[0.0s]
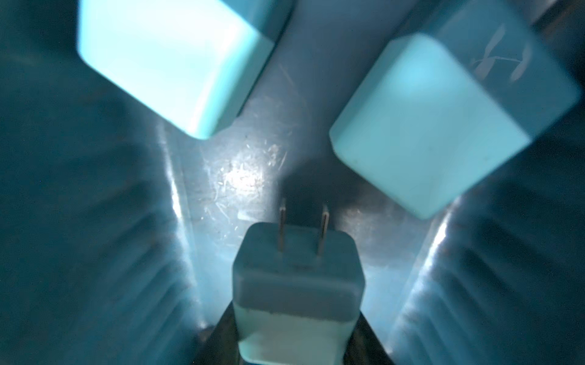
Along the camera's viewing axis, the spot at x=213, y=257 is 12.1 centimetres out.
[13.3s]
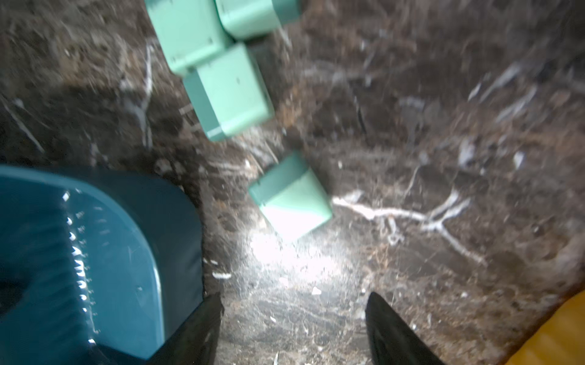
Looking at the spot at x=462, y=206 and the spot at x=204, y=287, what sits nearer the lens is the spot at x=462, y=206.
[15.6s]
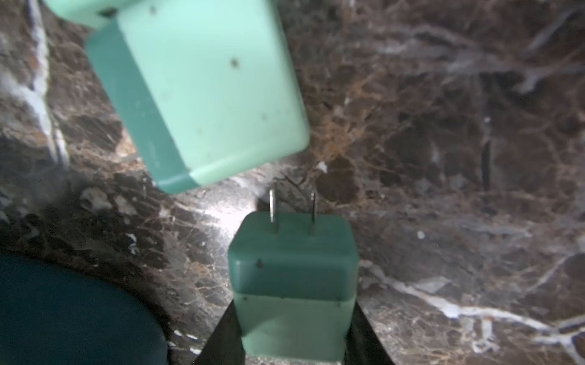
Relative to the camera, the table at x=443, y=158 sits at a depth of 6.9 centimetres.
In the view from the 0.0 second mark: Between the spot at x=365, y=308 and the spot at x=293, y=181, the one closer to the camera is the spot at x=293, y=181.
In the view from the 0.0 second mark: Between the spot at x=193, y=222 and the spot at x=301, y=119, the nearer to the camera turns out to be the spot at x=301, y=119.
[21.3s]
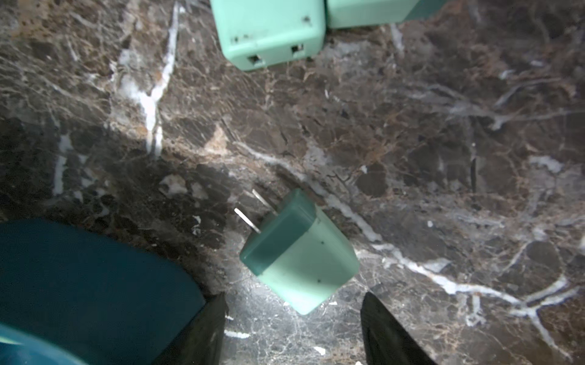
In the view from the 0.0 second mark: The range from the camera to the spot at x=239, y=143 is 9.1 centimetres.
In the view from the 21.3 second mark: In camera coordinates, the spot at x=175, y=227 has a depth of 12.5 centimetres.
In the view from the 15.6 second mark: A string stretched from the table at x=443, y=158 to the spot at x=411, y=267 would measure 4.4 centimetres.
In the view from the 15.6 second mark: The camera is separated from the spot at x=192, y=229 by 9.5 centimetres.
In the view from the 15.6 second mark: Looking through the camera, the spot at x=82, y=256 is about 11.1 centimetres away.
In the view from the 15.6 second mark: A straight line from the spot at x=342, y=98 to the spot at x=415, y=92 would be 2.2 centimetres long.
